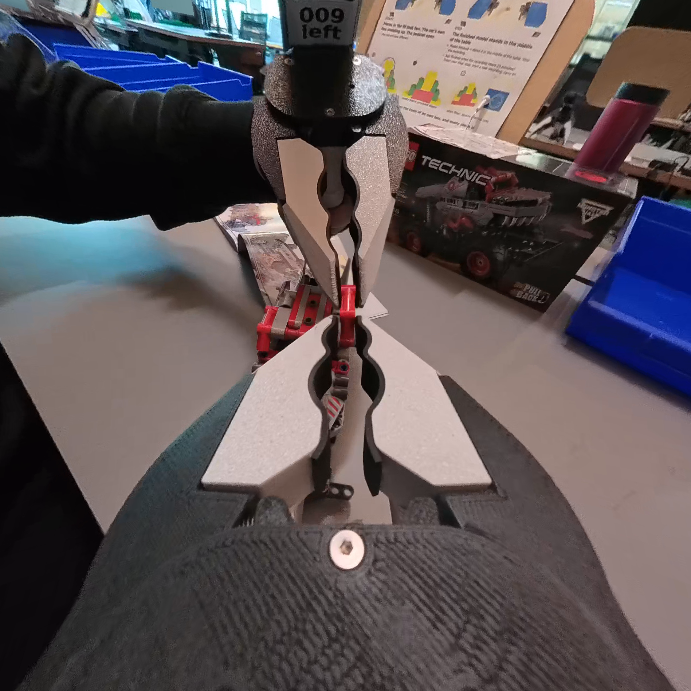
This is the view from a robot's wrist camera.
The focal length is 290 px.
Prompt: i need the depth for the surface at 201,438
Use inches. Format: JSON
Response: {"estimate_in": 2.9}

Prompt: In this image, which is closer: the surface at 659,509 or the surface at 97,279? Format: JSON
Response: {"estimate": "surface at 659,509"}

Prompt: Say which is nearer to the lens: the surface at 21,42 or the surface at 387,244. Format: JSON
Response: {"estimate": "surface at 21,42"}

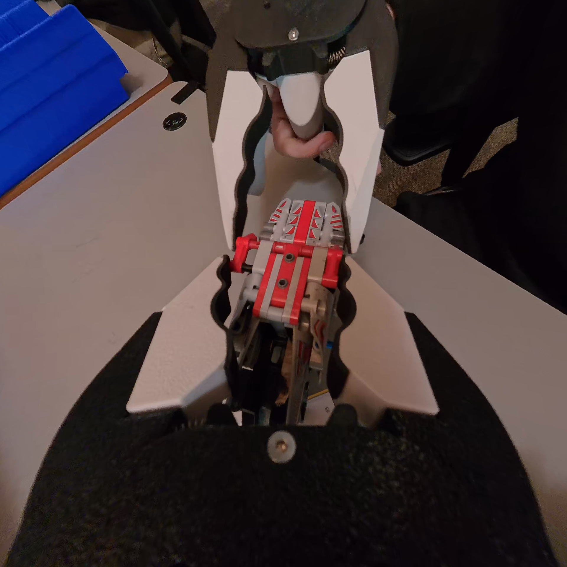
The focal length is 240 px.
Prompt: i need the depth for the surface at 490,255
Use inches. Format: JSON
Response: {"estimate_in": 10.1}

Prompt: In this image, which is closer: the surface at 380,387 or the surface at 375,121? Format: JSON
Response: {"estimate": "surface at 380,387"}

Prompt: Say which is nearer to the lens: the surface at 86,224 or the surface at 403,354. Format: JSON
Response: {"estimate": "surface at 403,354"}

